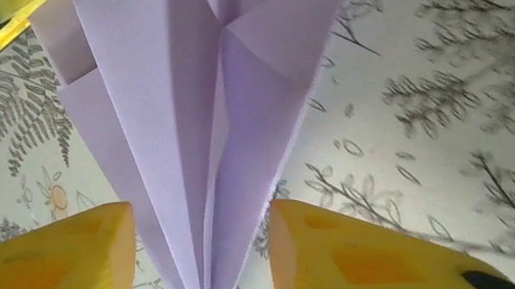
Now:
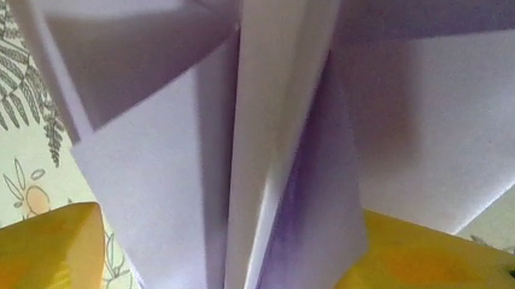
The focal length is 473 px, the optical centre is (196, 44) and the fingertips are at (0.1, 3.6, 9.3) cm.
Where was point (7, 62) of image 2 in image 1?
[33, 95]
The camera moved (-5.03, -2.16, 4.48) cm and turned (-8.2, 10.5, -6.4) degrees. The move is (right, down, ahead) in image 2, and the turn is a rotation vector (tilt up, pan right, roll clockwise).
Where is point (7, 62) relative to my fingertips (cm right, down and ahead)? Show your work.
Match in image 1: (33, 95)
Lens distortion: small
Without the rotation = (33, 95) rotated by (8.2, -10.5, 6.4) degrees = (-72, 3)
Parallax in x = -72 - 7 = -79 px
Pixels from centre = -72 - 196 = -268 px
Depth = (focal length × move right - pixels from centre × move ahead) / parallax = (473 × (-5.03) - (-268) × 4.48) / (-79) = (-2379.19 - (-1200.64)) / (-79) = -1178.55 / (-79) = 14.9 cm
Right of the camera = (x - centre x) × depth / focal length = (7 - 196) × 14.9 / 473 = -6.0 cm
Down from the camera = (y - centre y) × depth / focal length = (62 - 44) × 14.9 / 473 = 0.6 cm
From the fingertips = (right, down, depth) - fingertips = (-6.0, 0.6, 14.9) - (0.1, 3.6, 9.3) = (-6.1, -3.0, 5.6) cm
Between the fingers? no
